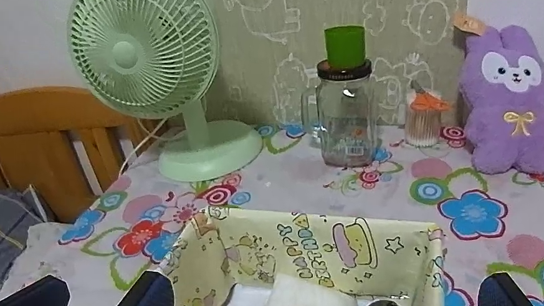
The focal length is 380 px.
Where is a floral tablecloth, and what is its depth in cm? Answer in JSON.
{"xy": [528, 240], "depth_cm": 37.5}
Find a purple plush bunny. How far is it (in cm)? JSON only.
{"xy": [511, 103], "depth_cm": 46.4}
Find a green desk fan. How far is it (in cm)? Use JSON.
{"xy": [141, 52], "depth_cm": 39.6}
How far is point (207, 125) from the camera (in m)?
0.640
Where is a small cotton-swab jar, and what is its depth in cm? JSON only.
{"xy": [422, 122], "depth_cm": 54.8}
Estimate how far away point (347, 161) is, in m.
0.525
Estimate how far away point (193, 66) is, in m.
0.426
